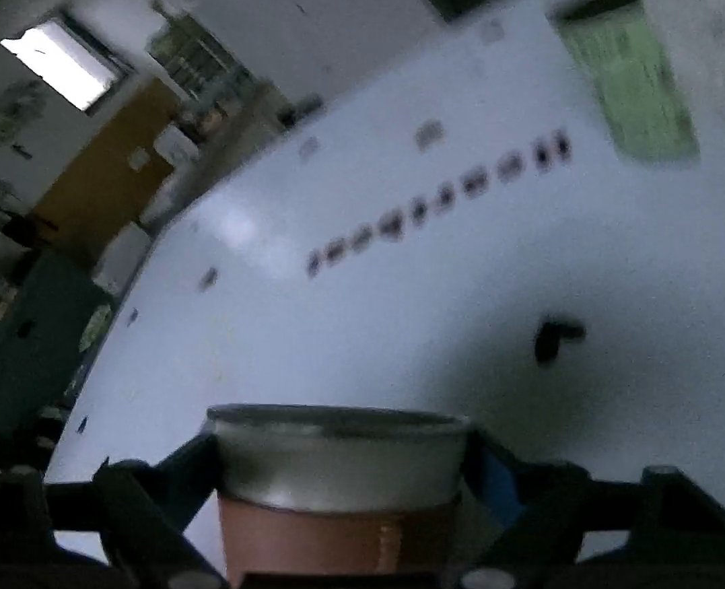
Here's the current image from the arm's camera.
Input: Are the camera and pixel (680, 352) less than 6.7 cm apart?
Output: No
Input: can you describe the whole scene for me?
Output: dark gripper fingers sit on either side of a cup-like object with a whitish top and a brown lower part. behind it is a pale surface with a row of dark marks and some scattered dark spots, plus a green item near the top right. the view is tilted and blurry, with a dim, cluttered room and a bright window-like patch at the upper left.
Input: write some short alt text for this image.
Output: a blurry, tilted view of a gripper around a white and brown cup-like object, with a pale marked surface behind it.
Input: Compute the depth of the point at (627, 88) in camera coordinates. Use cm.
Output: 18.8 cm
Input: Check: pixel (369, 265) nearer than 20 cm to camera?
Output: No
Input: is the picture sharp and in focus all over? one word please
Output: no
